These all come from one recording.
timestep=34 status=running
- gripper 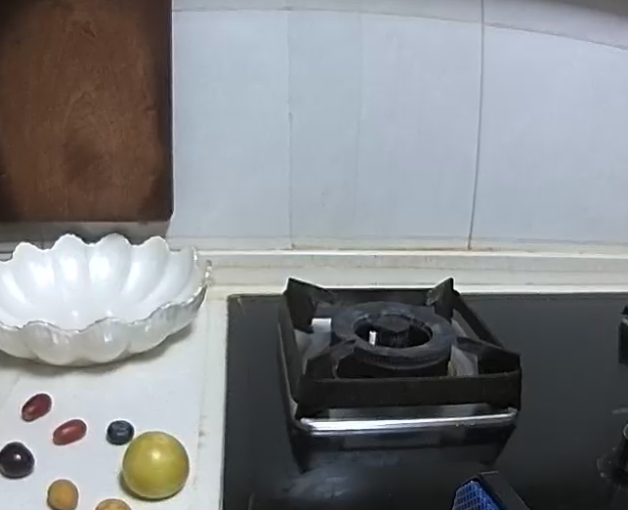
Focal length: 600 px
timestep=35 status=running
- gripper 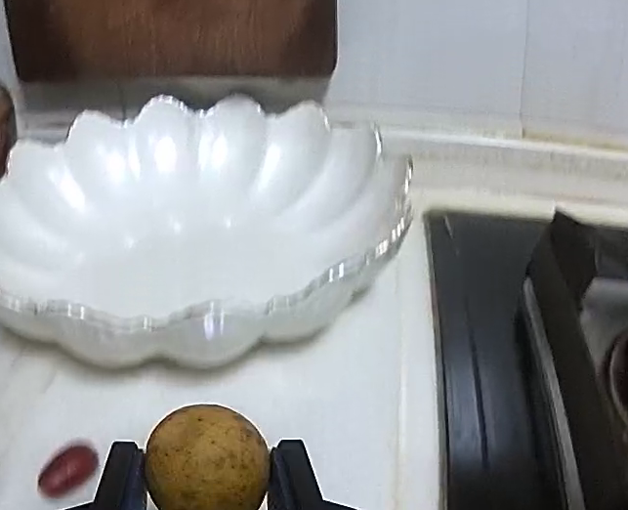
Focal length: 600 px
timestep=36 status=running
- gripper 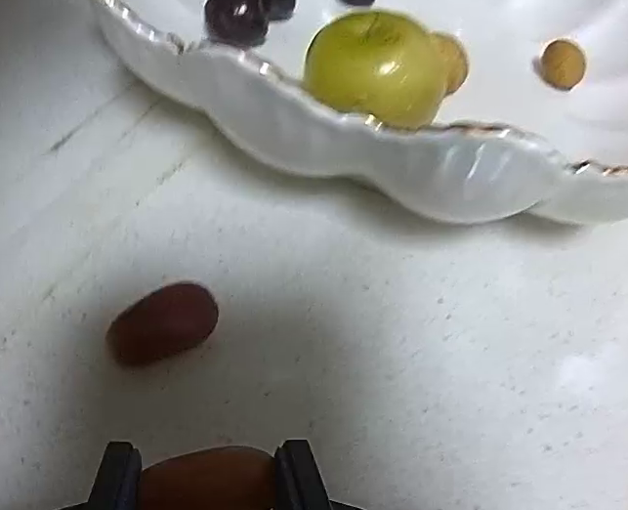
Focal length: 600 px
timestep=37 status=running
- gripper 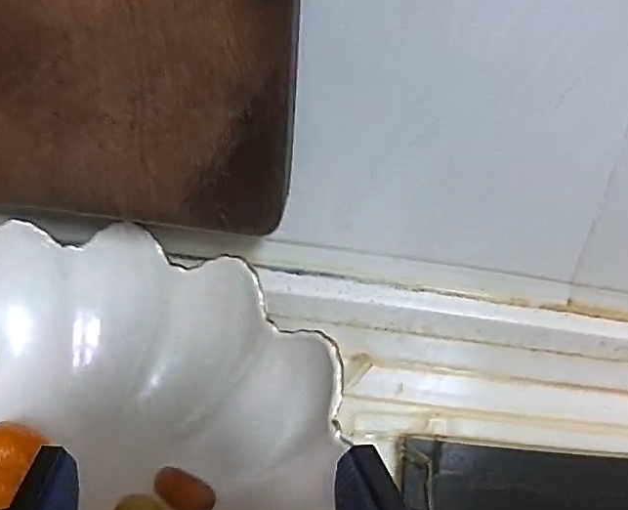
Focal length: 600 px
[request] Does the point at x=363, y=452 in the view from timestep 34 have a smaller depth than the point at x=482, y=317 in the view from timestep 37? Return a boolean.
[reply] false
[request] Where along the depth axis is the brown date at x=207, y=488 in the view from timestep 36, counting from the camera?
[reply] 11.0 centimeters
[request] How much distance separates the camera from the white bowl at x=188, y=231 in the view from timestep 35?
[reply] 42.3 centimeters
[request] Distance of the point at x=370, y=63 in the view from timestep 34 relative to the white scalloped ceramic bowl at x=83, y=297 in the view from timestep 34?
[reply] 46.9 centimeters
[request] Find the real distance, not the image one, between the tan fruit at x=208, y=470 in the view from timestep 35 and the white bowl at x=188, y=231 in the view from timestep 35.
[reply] 32.9 centimeters
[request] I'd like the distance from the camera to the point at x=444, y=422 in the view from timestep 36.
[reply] 16.0 centimeters
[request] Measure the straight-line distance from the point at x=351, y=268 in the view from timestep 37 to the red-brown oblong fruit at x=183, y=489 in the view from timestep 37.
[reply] 14.1 centimeters
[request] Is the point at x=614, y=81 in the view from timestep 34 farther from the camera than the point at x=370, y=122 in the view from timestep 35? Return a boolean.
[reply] true
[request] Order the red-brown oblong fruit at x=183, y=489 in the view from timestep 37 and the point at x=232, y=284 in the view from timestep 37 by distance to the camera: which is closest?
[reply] the red-brown oblong fruit at x=183, y=489 in the view from timestep 37
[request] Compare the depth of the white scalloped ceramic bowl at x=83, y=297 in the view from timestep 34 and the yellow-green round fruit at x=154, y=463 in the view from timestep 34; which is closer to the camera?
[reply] the yellow-green round fruit
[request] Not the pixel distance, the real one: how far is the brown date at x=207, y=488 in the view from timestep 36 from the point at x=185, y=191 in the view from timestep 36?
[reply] 12.0 centimeters
